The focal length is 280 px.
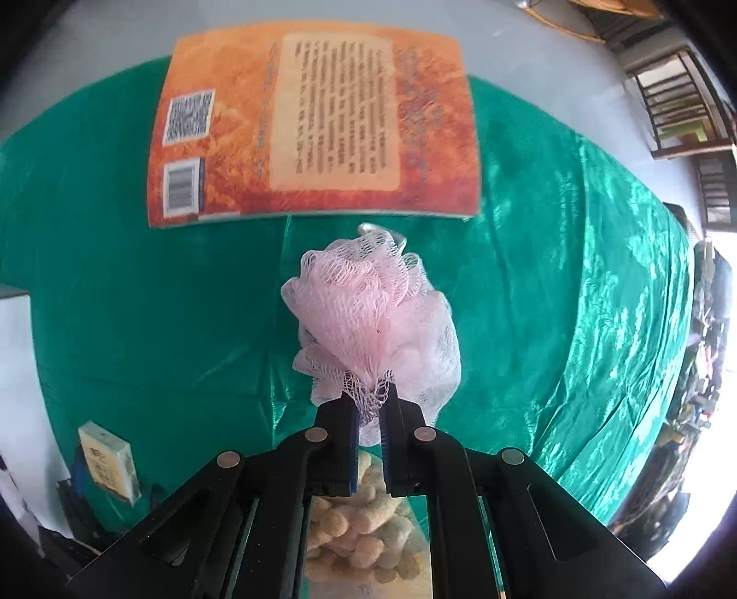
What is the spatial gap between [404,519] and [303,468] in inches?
3.96

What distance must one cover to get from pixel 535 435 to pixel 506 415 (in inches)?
1.94

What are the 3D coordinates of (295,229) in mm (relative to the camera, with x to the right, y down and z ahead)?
(-40, -44, 156)

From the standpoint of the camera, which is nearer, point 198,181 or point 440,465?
point 440,465

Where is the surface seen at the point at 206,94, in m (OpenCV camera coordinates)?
(-0.093, -0.124, 0.112)

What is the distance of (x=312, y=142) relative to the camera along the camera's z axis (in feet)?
0.42

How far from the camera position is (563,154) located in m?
0.17

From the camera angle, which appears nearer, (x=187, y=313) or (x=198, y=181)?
(x=198, y=181)

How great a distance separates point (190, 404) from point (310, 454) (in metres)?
0.14

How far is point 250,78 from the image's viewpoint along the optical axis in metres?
0.11

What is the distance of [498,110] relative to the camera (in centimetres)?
16.0

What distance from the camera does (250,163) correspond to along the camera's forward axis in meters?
0.13

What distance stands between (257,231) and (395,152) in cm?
9.0

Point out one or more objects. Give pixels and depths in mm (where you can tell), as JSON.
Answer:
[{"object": "pink bath pouf", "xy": [373, 318], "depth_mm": 115}, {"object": "tissue pack", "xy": [108, 461]}, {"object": "orange book", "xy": [318, 125], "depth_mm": 127}]

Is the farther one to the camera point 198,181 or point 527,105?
point 527,105

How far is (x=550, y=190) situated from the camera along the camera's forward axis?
17.1cm

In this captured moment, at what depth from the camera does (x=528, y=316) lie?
0.18 m

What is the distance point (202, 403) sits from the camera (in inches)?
6.36
